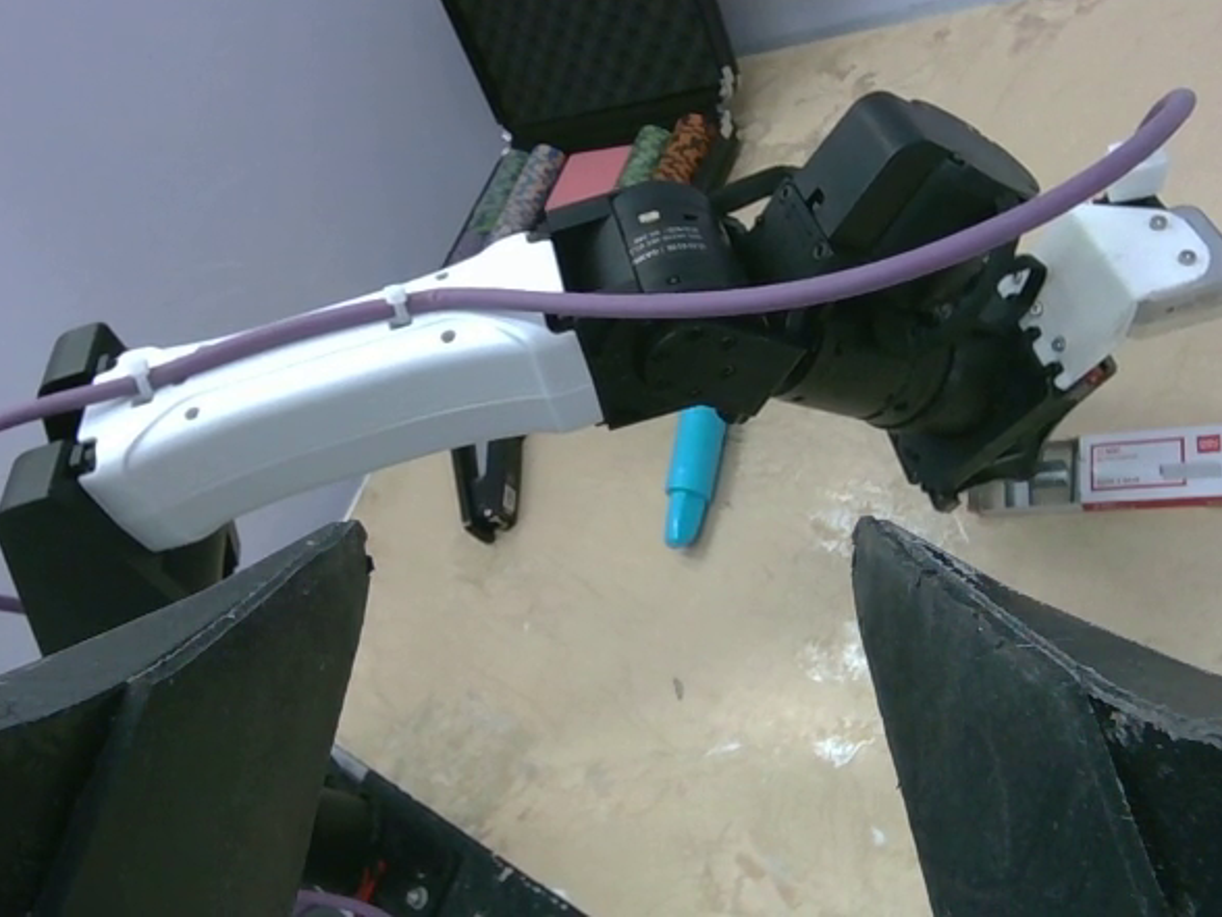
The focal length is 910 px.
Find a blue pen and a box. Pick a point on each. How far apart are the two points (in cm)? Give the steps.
Blue pen: pixel (695, 502), depth ≈ 60.0 cm
Box: pixel (1160, 468), depth ≈ 44.5 cm
Gap in the image plane ≈ 21.9 cm
Depth gap = 60.0 - 44.5 = 15.5 cm
Distance = sqrt(gap in the image plane^2 + depth gap^2) = sqrt(21.9^2 + 15.5^2) = 26.8 cm
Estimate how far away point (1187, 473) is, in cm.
43.5
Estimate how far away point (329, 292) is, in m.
0.883
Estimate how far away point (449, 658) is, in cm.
69.8
